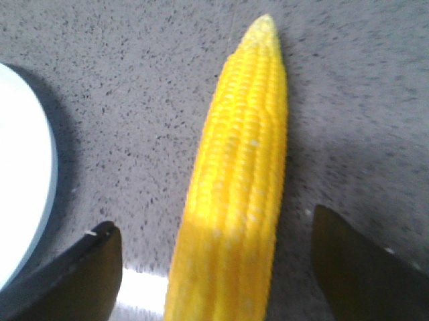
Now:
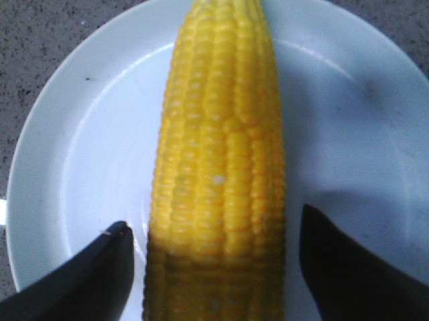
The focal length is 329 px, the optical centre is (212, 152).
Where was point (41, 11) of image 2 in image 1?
out of view
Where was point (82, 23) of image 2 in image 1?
out of view
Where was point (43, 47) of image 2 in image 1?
out of view
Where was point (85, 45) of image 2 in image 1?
out of view
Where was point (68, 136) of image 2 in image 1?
out of view
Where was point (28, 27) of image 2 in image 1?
out of view
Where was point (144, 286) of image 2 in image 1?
on the gripper
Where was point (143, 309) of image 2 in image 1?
on the gripper
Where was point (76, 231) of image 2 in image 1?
out of view
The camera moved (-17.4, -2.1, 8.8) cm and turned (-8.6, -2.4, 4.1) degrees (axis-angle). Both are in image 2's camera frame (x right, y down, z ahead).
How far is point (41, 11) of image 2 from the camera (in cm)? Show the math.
Same point in image 1: out of view, so can't triangulate
Estimated depth ≈ 17.9 cm
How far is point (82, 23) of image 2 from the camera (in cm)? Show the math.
Same point in image 1: out of view, so can't triangulate
Estimated depth ≈ 17.3 cm
